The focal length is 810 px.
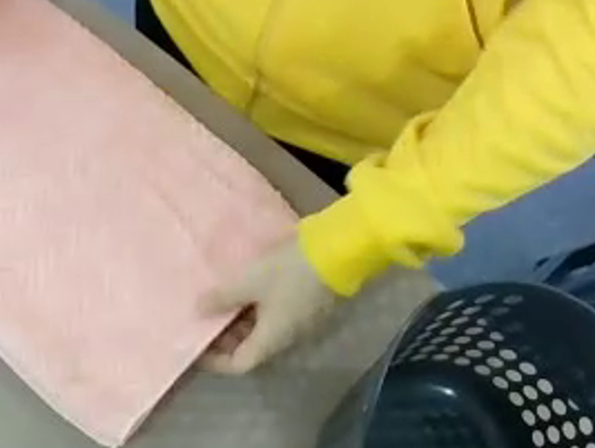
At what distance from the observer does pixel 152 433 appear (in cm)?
62.6

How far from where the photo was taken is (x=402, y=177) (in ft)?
1.793

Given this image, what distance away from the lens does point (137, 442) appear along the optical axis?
62.1cm

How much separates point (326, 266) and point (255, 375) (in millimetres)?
143

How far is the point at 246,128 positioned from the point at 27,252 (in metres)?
0.232

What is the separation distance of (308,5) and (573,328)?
30.9 centimetres

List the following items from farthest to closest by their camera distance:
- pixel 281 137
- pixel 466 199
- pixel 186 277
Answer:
pixel 281 137, pixel 186 277, pixel 466 199

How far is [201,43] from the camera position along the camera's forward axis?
29.66 inches

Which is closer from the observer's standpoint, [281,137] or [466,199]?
[466,199]

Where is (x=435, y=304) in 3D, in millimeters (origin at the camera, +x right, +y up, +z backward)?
(94, -52, -537)

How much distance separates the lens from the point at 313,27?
623 millimetres

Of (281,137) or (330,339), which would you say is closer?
(330,339)

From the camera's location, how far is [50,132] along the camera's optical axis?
67.5 cm

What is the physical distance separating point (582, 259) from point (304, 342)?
113.7cm

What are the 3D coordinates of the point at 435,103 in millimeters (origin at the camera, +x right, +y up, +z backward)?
(118, 102, -674)

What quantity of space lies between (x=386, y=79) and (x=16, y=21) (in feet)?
1.121

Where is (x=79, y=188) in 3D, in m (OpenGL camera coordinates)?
(-0.183, 0.032, -0.663)

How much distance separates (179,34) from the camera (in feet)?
2.595

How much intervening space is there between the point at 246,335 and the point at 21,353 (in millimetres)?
186

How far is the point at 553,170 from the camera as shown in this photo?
0.527 meters

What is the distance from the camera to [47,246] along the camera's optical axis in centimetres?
63.6

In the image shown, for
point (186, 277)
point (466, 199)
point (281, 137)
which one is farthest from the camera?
point (281, 137)

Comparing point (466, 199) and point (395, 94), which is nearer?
point (466, 199)
